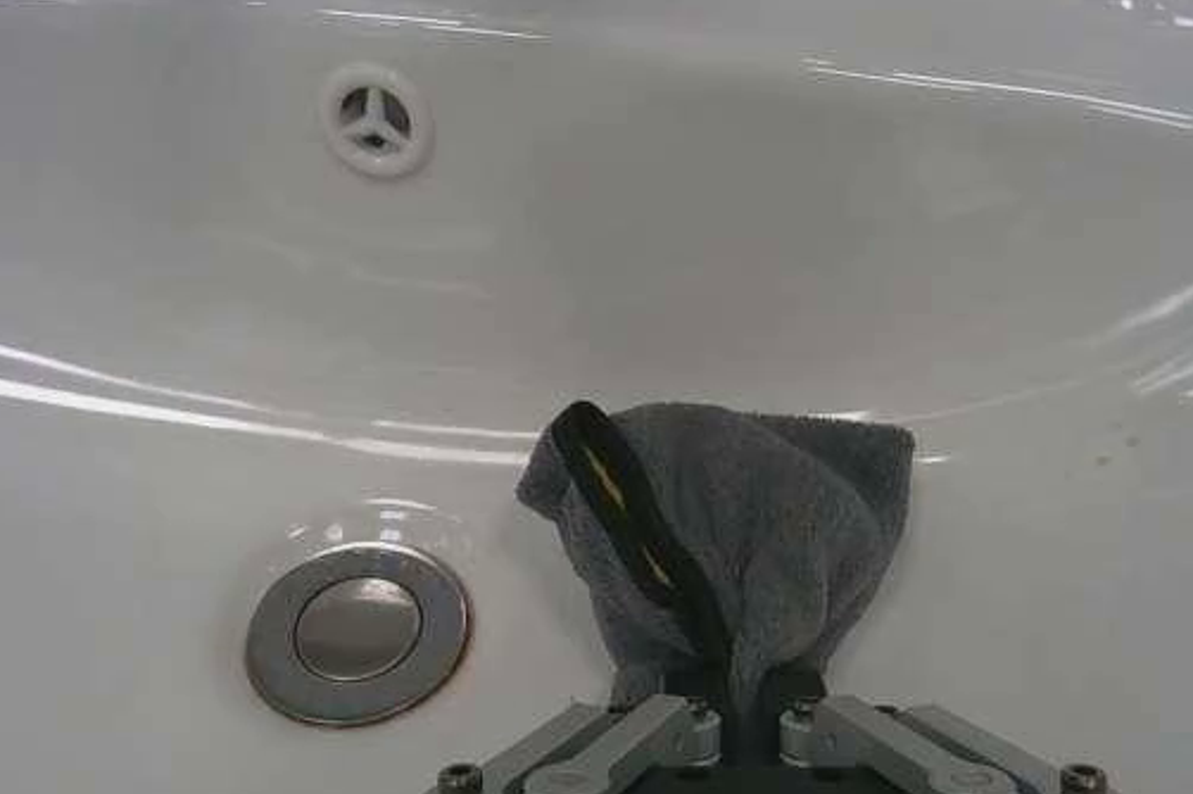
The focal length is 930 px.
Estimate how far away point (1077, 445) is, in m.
0.243
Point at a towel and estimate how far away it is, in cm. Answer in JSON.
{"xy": [740, 528], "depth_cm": 19.6}
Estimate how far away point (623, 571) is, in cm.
19.3
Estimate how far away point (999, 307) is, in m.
0.251
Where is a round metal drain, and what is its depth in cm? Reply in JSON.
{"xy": [355, 633], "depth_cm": 25.7}
